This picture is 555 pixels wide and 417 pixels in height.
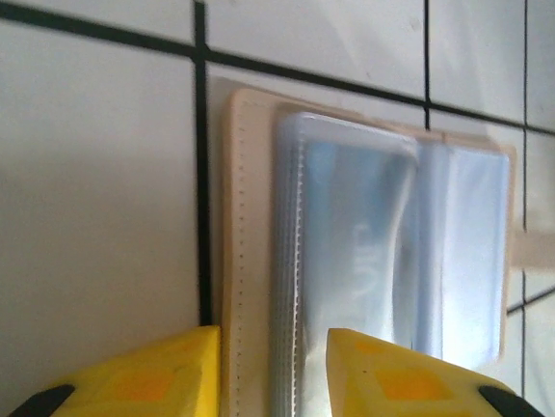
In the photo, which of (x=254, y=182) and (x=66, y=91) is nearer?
(x=66, y=91)

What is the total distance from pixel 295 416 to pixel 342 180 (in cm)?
6.7

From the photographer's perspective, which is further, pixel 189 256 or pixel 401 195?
pixel 401 195

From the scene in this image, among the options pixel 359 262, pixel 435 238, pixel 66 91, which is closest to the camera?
pixel 66 91

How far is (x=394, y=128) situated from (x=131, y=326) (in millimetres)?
107

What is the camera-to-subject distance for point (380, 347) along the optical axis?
0.260 feet

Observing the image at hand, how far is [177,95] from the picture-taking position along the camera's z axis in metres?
0.09

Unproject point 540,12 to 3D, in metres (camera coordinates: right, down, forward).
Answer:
(0.152, -0.114, 0.222)

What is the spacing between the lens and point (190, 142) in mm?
90

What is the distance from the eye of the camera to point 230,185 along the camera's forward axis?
0.311 feet

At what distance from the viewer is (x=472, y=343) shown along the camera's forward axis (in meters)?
0.17

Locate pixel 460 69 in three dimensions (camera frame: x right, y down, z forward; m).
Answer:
(0.080, -0.061, 0.168)

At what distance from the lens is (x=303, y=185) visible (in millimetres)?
103

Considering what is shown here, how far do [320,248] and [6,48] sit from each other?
83mm

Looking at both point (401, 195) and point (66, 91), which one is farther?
point (401, 195)

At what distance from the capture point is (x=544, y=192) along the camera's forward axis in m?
0.23

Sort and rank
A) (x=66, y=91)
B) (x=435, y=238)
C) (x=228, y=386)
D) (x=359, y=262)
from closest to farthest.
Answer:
(x=66, y=91) < (x=228, y=386) < (x=359, y=262) < (x=435, y=238)

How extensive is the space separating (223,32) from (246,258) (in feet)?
0.19

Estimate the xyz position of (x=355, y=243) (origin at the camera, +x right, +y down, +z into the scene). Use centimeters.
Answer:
(2.3, 1.0, 11.5)

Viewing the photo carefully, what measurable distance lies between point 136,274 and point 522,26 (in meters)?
0.24

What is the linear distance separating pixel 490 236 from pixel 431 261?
0.171 feet

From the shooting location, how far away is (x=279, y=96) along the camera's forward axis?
4.18 inches

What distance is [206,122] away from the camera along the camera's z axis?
0.305ft
